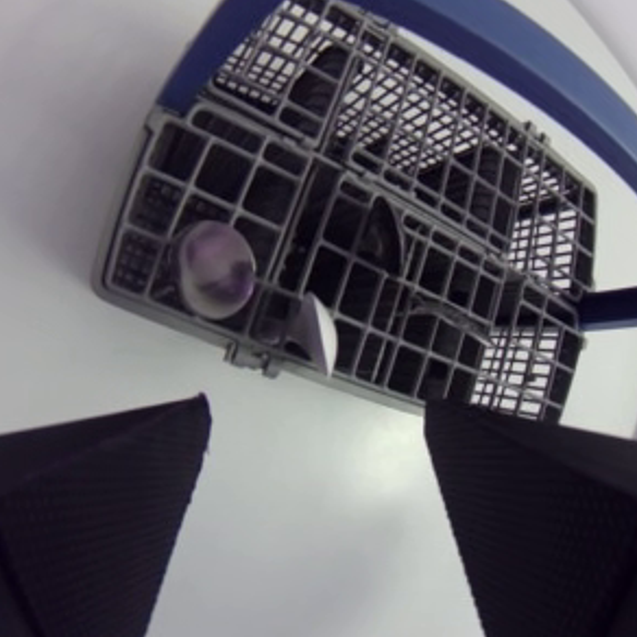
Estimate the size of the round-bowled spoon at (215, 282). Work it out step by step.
True size ≈ 2.9 cm
Endpoints: (215, 221), (215, 319)
Size in the image = 319 - 221 = 98 px
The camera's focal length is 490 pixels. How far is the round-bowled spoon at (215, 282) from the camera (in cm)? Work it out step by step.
Depth = focal length · true size / size in the image = 490 · 2.9 / 98 = 14.5 cm
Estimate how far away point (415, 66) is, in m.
0.20
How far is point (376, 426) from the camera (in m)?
0.31
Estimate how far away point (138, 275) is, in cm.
14.8
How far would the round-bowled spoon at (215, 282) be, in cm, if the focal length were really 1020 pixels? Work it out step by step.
Depth = focal length · true size / size in the image = 1020 · 2.9 / 98 = 30.2 cm
